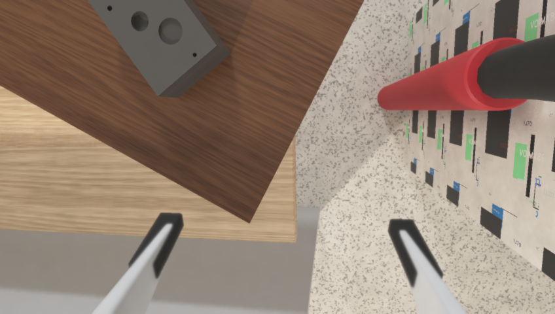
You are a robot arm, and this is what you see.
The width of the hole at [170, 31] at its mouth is 0.03 m.
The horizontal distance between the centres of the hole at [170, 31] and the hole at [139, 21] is 0.05 m.
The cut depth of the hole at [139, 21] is 0.01 m.
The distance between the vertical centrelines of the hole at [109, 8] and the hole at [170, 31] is 0.09 m.
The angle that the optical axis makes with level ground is 77°.
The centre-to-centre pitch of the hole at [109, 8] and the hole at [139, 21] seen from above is 0.05 m.
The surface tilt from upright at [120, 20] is 90°.
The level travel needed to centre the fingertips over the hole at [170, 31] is 0.24 m.
